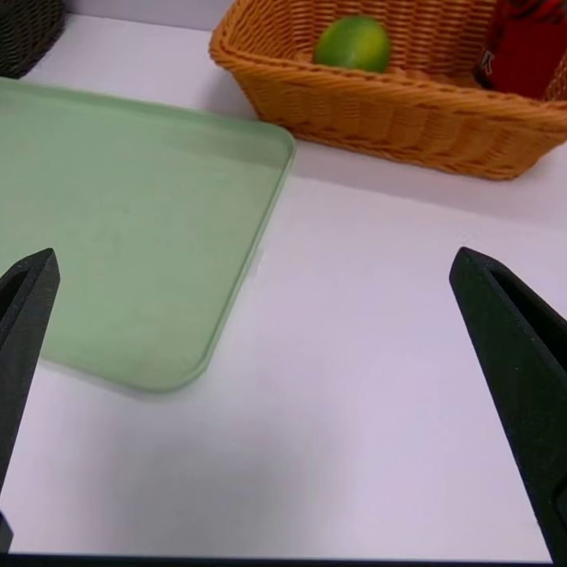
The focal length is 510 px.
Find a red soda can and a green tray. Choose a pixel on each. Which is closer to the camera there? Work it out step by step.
Red soda can: pixel (535, 24), depth ≈ 34.9 cm
Green tray: pixel (17, 168), depth ≈ 45.0 cm
Comparison: 34.9 < 45.0
Closer to the camera: red soda can
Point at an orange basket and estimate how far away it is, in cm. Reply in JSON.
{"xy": [413, 115], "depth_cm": 36.9}
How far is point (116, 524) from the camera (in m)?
0.28
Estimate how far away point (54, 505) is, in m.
0.28
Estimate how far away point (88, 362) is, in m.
0.33
